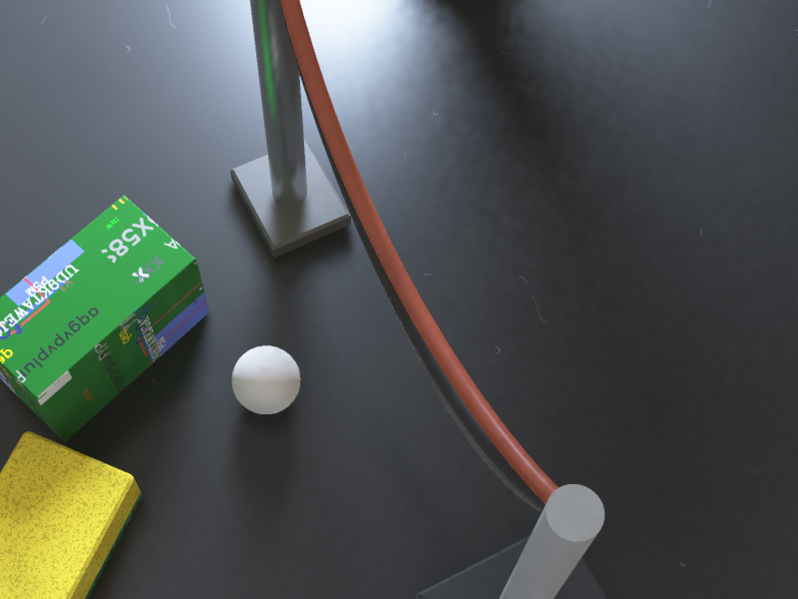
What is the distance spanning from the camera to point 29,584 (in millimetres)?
705

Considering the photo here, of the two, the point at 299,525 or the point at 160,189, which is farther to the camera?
the point at 160,189

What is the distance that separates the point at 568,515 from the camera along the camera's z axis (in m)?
0.545

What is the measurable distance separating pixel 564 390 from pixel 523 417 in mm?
33

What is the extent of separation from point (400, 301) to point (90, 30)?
386 millimetres

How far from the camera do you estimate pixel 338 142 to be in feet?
2.163

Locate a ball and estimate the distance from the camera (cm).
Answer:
(265, 379), 75.8 cm

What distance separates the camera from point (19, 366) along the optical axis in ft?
2.355

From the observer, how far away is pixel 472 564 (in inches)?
29.71

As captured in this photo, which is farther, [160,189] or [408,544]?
[160,189]

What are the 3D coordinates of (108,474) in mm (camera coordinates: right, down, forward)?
(-172, 103, 734)

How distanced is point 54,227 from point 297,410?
0.214 meters

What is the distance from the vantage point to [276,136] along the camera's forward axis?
76.3cm

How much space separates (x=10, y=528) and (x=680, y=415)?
0.418 meters

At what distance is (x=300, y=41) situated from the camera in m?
0.638

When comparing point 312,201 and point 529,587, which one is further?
point 312,201

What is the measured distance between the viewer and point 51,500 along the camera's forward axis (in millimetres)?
727

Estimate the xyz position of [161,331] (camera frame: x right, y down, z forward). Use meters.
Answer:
(-0.149, 0.020, 0.781)
